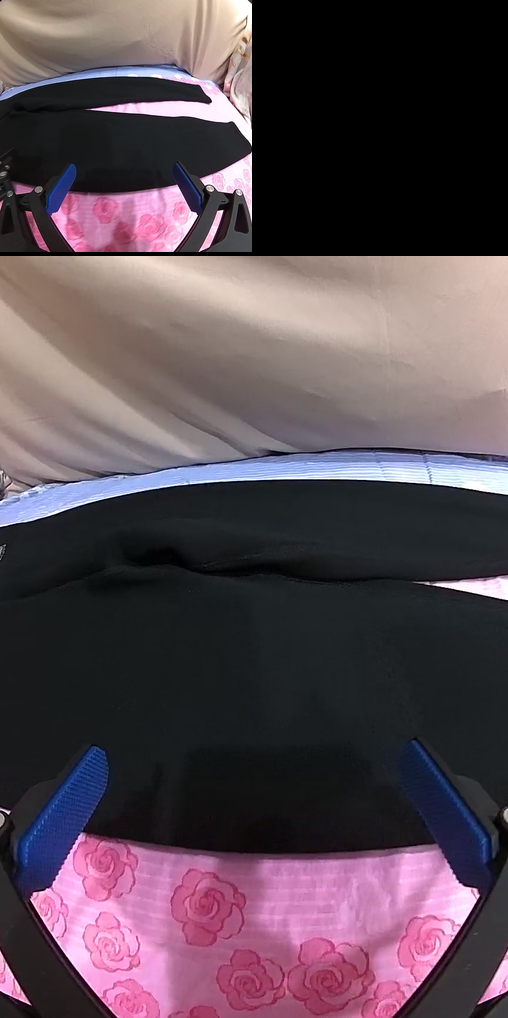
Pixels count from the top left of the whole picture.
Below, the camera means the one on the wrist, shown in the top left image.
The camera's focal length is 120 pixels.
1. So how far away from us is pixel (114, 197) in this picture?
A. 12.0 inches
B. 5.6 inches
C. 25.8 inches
B
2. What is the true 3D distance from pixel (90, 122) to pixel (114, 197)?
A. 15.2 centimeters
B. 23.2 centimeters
A
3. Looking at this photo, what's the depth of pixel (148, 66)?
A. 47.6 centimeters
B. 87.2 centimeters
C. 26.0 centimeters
A
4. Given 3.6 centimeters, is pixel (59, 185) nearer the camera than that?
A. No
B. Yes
A
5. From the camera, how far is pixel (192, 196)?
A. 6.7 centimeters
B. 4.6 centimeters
A
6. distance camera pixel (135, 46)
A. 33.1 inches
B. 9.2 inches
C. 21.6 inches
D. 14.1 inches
D
